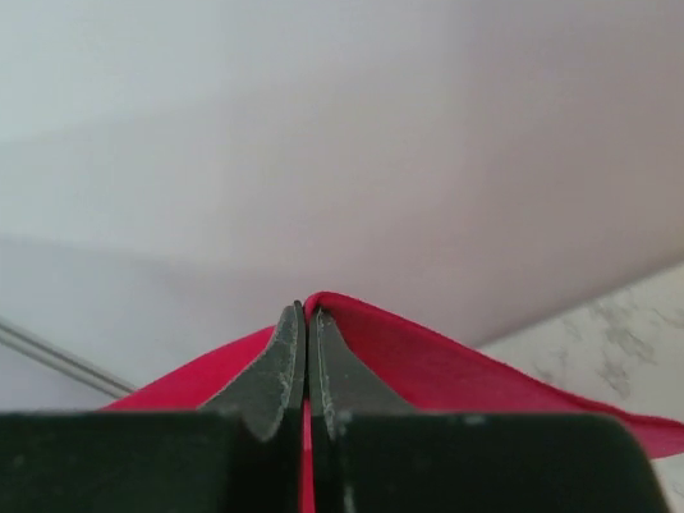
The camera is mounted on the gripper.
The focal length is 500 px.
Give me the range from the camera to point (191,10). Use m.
0.452m

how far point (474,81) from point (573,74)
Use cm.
8.8cm

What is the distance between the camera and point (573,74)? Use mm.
465mm

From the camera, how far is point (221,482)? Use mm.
33mm

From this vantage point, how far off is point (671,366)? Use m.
0.545m

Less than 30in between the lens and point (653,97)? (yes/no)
yes

